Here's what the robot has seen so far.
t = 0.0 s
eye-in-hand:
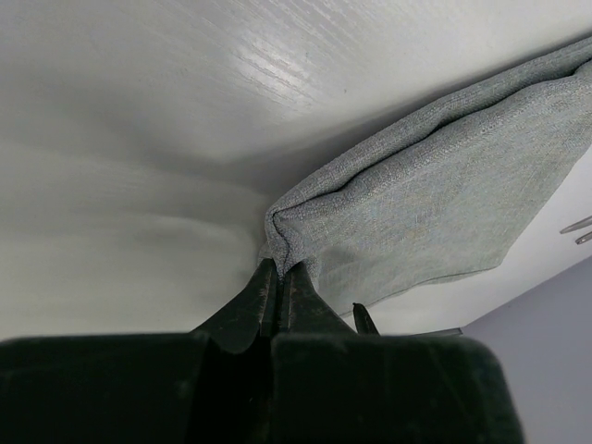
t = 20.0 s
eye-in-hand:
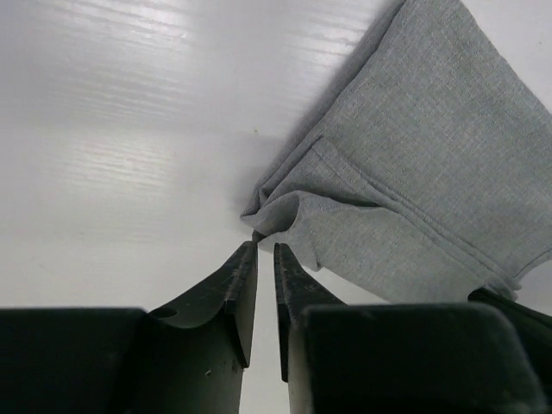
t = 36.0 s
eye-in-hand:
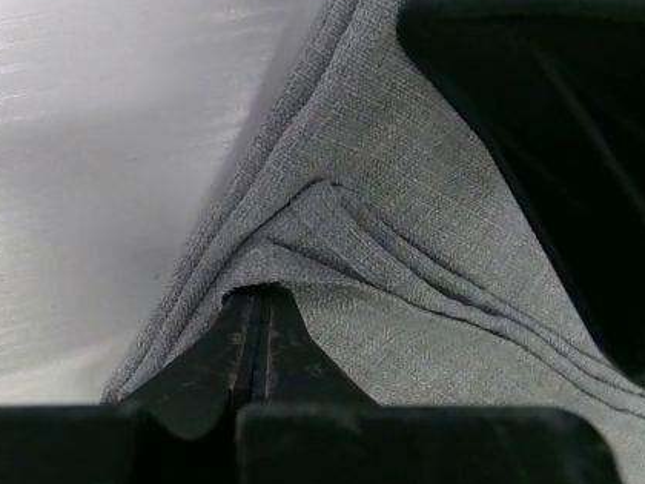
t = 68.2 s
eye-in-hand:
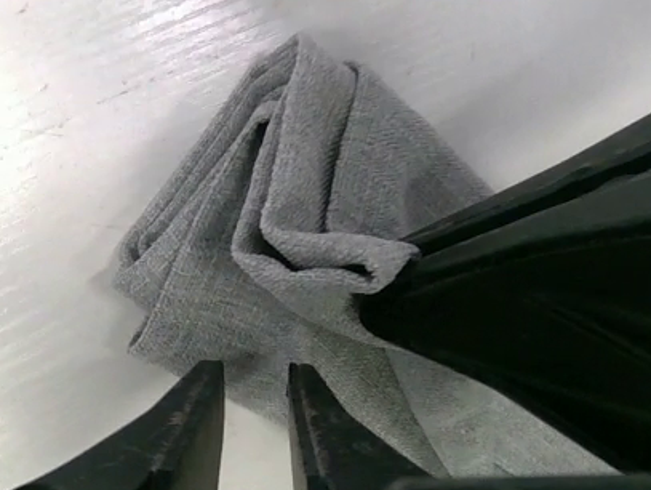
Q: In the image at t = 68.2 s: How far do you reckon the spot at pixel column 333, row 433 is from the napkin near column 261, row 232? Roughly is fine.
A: 5 centimeters
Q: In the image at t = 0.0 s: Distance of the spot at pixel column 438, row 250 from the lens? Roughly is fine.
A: 29 centimeters
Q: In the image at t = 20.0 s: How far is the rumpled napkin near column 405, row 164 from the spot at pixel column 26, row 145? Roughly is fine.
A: 24 centimeters
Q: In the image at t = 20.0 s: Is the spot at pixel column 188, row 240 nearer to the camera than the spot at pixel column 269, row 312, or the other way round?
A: the spot at pixel column 188, row 240
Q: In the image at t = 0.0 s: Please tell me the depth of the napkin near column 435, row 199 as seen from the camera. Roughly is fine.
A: 22 centimeters
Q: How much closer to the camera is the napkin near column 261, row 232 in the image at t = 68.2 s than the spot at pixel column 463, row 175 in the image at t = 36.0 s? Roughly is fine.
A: 3 centimeters
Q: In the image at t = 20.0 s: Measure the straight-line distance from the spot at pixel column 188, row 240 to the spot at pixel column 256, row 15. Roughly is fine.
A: 15 centimeters
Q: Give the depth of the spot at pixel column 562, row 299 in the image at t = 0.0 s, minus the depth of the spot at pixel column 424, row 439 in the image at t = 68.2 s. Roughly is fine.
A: 49 centimeters
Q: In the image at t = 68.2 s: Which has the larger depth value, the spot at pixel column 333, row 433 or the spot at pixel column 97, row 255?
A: the spot at pixel column 97, row 255
